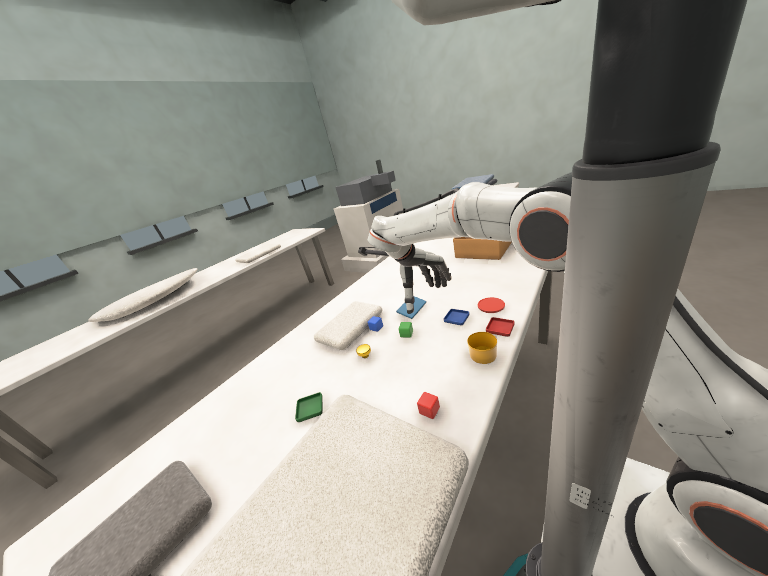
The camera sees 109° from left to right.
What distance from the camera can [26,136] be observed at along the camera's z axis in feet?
10.836

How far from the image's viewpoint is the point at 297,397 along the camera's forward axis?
100.4cm

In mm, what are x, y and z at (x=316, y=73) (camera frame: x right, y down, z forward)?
(-1551, -4929, 6282)

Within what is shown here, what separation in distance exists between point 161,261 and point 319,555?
5441 mm

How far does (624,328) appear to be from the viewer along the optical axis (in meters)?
0.152

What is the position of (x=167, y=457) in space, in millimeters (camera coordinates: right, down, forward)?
(-714, 559, 902)

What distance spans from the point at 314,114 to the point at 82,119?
13.618 feet

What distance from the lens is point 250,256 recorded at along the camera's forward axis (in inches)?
116.23

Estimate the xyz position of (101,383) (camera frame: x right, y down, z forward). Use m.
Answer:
(-3.126, 1.057, 3.025)

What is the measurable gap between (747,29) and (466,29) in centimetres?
331.4

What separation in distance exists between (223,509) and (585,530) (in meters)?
0.840

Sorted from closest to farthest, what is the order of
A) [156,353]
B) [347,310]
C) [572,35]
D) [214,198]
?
1. [347,310]
2. [156,353]
3. [572,35]
4. [214,198]

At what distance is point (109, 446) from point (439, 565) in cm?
289.6

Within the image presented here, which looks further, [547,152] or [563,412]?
[547,152]

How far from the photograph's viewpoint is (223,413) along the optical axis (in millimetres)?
1019

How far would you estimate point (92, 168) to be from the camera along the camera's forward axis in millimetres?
3757

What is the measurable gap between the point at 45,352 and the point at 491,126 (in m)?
6.257

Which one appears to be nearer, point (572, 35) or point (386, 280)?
point (386, 280)

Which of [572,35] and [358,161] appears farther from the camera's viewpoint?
[358,161]

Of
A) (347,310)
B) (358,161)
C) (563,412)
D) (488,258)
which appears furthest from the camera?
(358,161)

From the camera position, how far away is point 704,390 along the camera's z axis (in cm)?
26.2

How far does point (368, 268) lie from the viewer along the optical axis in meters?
3.963

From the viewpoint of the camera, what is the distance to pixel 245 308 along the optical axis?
12.833 ft
